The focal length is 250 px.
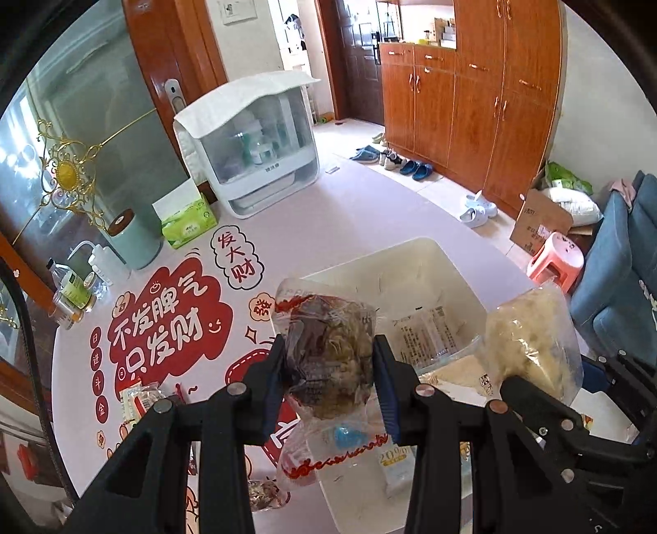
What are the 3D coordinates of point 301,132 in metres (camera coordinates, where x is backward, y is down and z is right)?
(-0.489, -0.323, -0.056)

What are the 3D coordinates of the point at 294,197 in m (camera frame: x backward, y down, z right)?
(-0.580, -0.193, -0.077)

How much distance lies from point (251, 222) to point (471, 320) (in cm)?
48.0

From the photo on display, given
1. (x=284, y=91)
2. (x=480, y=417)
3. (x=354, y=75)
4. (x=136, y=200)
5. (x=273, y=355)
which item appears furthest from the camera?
(x=354, y=75)

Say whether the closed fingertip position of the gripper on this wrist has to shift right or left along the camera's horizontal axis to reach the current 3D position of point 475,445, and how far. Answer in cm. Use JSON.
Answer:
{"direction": "right", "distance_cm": 4.9}

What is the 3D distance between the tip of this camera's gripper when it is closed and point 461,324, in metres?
0.250

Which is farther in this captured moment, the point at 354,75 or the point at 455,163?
the point at 354,75

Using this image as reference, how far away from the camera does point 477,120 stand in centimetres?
118.4

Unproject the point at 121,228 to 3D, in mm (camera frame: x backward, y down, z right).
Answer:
(-441, -118, -483)

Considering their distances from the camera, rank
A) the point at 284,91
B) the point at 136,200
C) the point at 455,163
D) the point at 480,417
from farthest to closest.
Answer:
the point at 455,163, the point at 136,200, the point at 284,91, the point at 480,417

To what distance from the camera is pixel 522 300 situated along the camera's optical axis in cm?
9.7

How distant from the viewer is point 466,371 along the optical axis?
9.40 inches

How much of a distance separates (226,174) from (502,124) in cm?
158.7

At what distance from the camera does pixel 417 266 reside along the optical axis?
374mm

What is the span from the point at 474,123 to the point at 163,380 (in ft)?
6.350

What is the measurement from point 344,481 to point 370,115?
10.508ft

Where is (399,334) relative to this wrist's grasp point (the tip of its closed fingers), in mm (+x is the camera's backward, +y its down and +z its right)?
(-170, 34, 91)

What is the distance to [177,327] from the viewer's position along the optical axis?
16.02 inches

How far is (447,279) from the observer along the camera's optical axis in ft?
1.052

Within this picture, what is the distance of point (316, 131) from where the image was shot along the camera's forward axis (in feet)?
8.598

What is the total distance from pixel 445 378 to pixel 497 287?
0.731ft

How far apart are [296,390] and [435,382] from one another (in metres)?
0.208

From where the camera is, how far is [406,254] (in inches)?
13.73

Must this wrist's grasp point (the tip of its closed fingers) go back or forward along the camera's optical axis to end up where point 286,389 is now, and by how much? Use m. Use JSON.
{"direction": "back", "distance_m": 0.039}

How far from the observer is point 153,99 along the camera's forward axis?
0.374m

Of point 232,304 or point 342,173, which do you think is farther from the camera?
point 342,173

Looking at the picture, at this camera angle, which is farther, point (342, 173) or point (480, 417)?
point (342, 173)
